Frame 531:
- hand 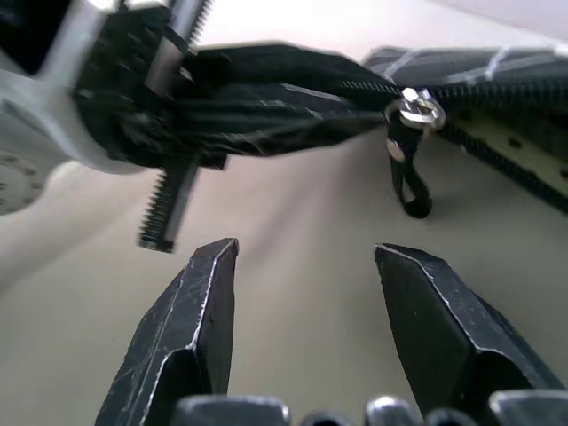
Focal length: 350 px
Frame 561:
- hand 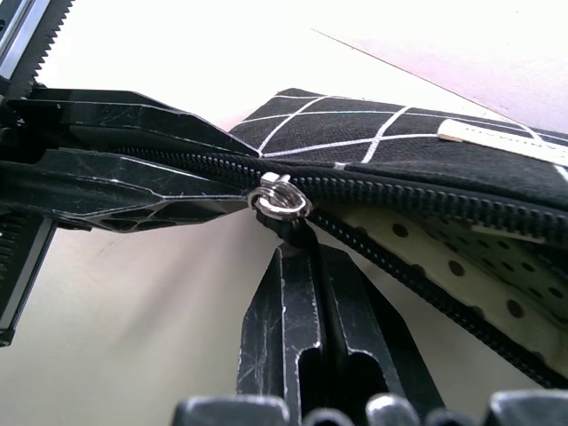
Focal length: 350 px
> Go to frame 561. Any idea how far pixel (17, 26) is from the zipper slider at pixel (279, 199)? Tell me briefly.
roughly 8.3 cm
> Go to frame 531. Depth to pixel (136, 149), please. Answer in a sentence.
Its depth is about 12.0 cm.
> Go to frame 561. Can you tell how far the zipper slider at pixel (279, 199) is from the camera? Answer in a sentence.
The camera is 7.5 cm from the zipper slider at pixel (279, 199).
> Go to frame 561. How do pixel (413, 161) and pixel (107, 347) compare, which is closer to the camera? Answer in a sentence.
Pixel (413, 161) is closest.
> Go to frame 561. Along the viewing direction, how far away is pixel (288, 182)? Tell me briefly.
Somewhere near 7.3 cm.
